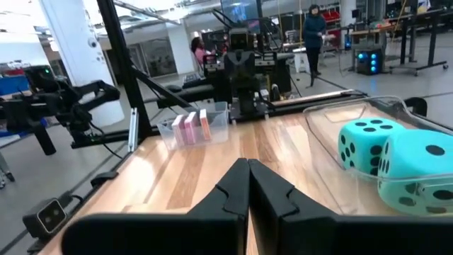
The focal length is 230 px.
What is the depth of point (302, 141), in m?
0.557
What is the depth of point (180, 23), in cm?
519.8
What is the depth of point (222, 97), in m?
1.191
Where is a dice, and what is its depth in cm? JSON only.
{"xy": [364, 134], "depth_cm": 34.9}
